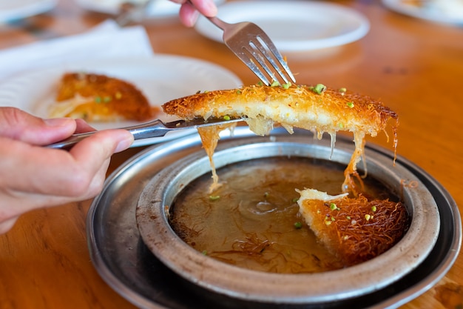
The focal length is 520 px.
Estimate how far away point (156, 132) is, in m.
0.286
